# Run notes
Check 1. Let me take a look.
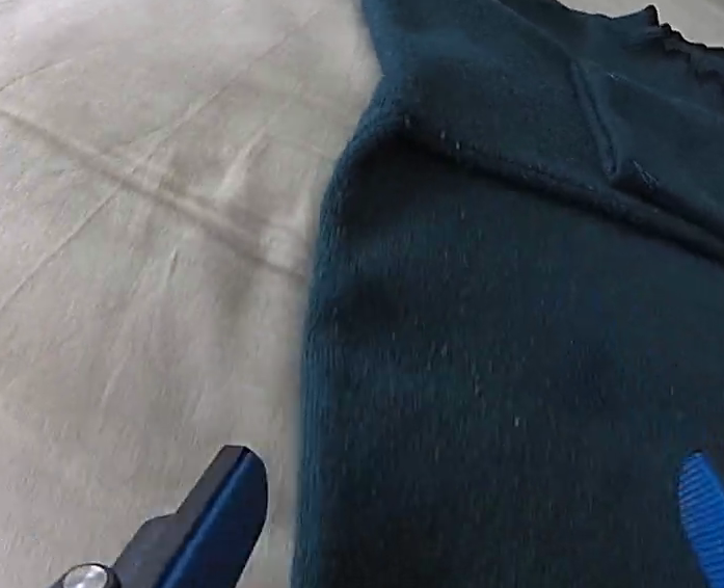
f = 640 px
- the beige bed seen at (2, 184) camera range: 186 millimetres
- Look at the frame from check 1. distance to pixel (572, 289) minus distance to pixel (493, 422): 44 millimetres
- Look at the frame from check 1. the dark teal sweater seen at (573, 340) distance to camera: 217 millimetres
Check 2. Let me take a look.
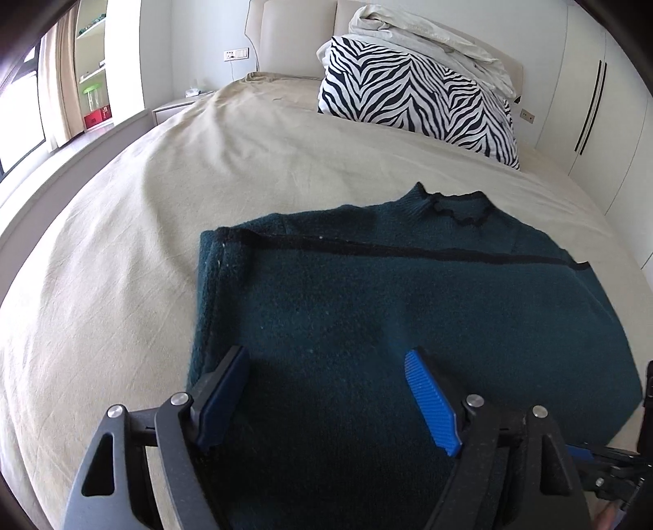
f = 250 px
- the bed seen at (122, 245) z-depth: 175 millimetres
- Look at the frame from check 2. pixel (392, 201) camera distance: 259 millimetres
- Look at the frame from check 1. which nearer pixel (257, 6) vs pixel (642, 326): pixel (642, 326)
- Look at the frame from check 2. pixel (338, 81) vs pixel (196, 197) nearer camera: pixel (196, 197)
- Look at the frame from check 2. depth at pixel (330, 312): 137 millimetres
